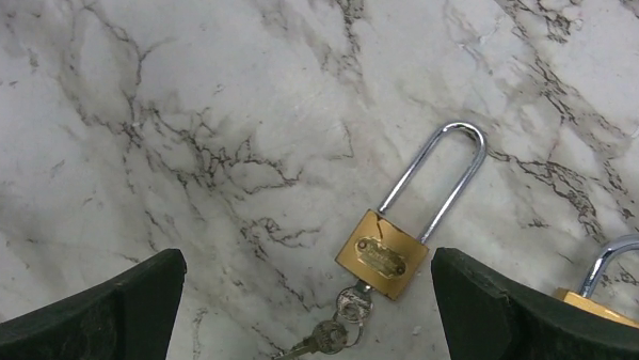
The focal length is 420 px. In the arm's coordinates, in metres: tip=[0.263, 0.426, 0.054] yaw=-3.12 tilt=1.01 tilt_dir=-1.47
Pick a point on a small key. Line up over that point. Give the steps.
Small key: pixel (329, 337)
Where the gripper would land: (319, 256)
Gap right in the picture ≈ 0.003 m
Gap up in the picture ≈ -0.034 m
Picture right, in the arm's axes = (cos(yaw), sin(yaw)) = (cos(-3.12), sin(-3.12)) = (-1.000, -0.022)
Picture up, in the arm's axes = (-sin(yaw), cos(yaw)) = (0.022, -1.000)
Move = gap right · picture right + gap up · picture up = 0.003 · (-1.000, -0.022) + (-0.034) · (0.022, -1.000) = (-0.004, 0.034) m
Target = tip + move = (0.263, 0.426) + (-0.004, 0.034) = (0.259, 0.460) m
Distance to move = √((-0.004)² + 0.034²) = 0.034 m
Lined up before moving (within 0.02 m)? 0.034 ≥ 0.02, so no
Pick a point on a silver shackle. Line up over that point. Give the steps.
Silver shackle: pixel (629, 243)
Where the gripper would land: (319, 256)
Gap right in the picture ≈ 0.124 m
Gap up in the picture ≈ 0.004 m
Picture right, in the arm's axes = (cos(yaw), sin(yaw)) = (cos(-3.12), sin(-3.12)) = (-1.000, -0.022)
Picture up, in the arm's axes = (-sin(yaw), cos(yaw)) = (0.022, -1.000)
Move = gap right · picture right + gap up · picture up = 0.124 · (-1.000, -0.022) + 0.004 · (0.022, -1.000) = (-0.124, -0.007) m
Target = tip + move = (0.263, 0.426) + (-0.124, -0.007) = (0.139, 0.419) m
Distance to move = √((-0.124)² + (-0.007)²) = 0.124 m
Lined up before moving (within 0.02 m)? 0.124 ≥ 0.02, so no
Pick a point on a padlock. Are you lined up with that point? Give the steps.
Padlock: pixel (381, 253)
Where the gripper would land: (319, 256)
Gap right in the picture ≈ 0.026 m
Gap up in the picture ≈ 0.001 m
Picture right, in the arm's axes = (cos(yaw), sin(yaw)) = (cos(-3.12), sin(-3.12)) = (-1.000, -0.022)
Picture up, in the arm's axes = (-sin(yaw), cos(yaw)) = (0.022, -1.000)
Move = gap right · picture right + gap up · picture up = 0.026 · (-1.000, -0.022) + 0.001 · (0.022, -1.000) = (-0.026, -0.002) m
Target = tip + move = (0.263, 0.426) + (-0.026, -0.002) = (0.237, 0.424) m
Distance to move = √((-0.026)² + (-0.002)²) = 0.026 m
Lined up (within 0.02 m)? 0.026 ≥ 0.02, so no
